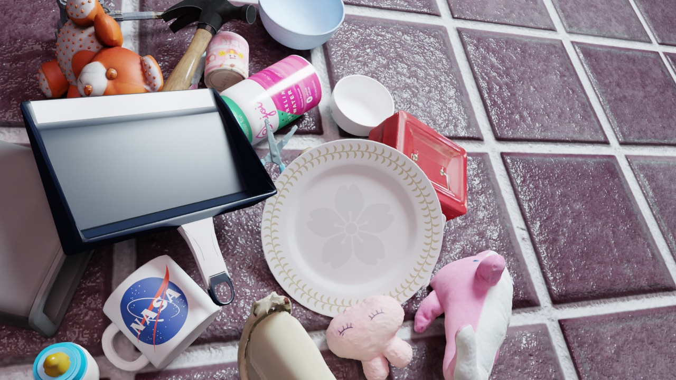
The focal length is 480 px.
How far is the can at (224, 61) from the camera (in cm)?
75.6
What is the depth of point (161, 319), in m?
0.506
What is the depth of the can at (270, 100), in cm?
73.4
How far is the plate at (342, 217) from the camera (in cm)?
65.0
